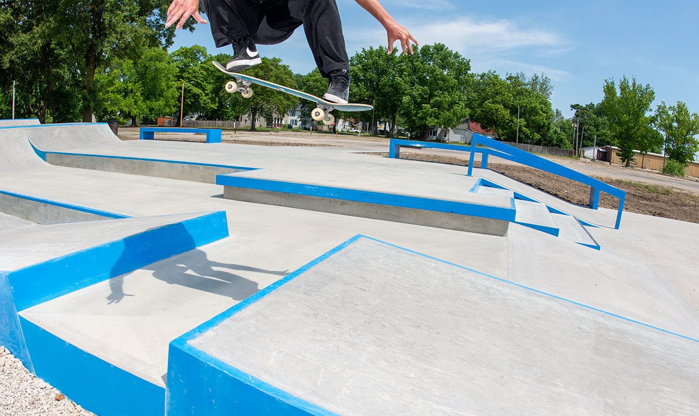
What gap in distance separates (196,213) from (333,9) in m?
2.53

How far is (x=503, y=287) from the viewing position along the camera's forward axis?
3917 mm

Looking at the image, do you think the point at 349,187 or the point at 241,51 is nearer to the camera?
the point at 241,51

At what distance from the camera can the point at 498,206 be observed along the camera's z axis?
6.37 meters

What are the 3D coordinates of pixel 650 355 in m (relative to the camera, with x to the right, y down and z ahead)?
(2.05, 1.00, 3.38)

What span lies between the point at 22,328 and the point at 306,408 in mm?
2260

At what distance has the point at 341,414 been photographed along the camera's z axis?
2262 millimetres

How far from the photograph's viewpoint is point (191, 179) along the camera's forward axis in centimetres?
1018

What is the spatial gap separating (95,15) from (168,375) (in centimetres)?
2315

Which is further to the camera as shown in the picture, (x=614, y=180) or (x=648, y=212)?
(x=614, y=180)

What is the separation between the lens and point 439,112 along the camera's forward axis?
45916 mm

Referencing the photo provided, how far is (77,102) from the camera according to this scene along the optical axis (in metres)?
45.2

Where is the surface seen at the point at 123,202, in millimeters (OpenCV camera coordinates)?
(-3340, -89, 7243)

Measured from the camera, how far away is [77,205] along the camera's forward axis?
6.55m

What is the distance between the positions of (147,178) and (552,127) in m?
75.0

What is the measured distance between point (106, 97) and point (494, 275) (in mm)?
48283

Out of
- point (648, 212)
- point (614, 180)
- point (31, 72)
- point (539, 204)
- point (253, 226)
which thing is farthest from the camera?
point (31, 72)

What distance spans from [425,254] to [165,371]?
3.16 m

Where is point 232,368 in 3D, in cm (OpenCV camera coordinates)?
(-57, 78, 241)

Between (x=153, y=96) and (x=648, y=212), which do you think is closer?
(x=648, y=212)

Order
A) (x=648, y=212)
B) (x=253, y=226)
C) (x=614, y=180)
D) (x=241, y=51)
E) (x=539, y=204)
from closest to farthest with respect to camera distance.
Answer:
(x=241, y=51) < (x=253, y=226) < (x=539, y=204) < (x=648, y=212) < (x=614, y=180)

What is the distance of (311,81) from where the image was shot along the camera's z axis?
6448cm

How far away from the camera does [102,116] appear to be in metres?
57.4
